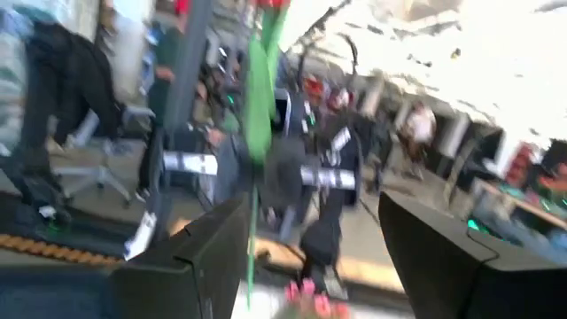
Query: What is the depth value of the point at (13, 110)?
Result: 2.088 m
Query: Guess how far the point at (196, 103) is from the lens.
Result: 0.545 m
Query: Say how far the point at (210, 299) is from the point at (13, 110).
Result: 2.846 m
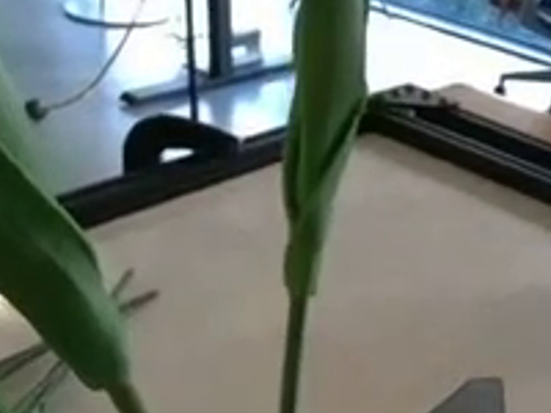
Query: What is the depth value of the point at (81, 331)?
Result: 0.170 m
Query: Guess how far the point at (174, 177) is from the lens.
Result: 0.674 m
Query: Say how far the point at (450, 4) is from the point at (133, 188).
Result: 3.158 m
